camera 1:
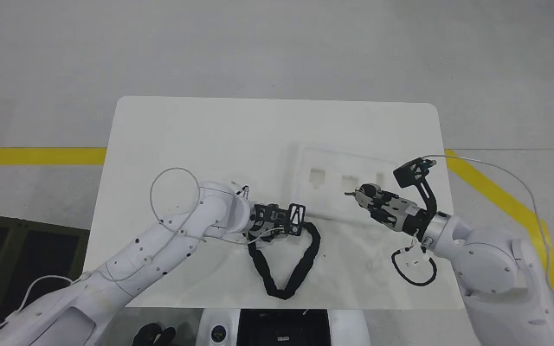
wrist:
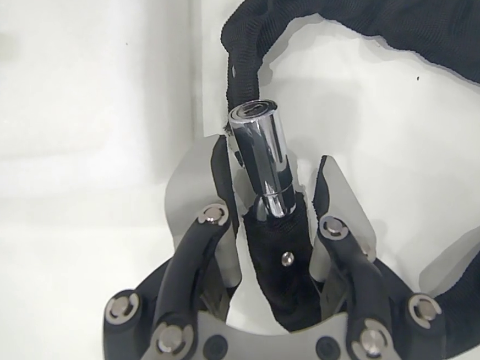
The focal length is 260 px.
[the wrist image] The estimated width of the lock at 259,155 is 1.7 cm.
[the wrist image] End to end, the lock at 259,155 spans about 4.9 cm.
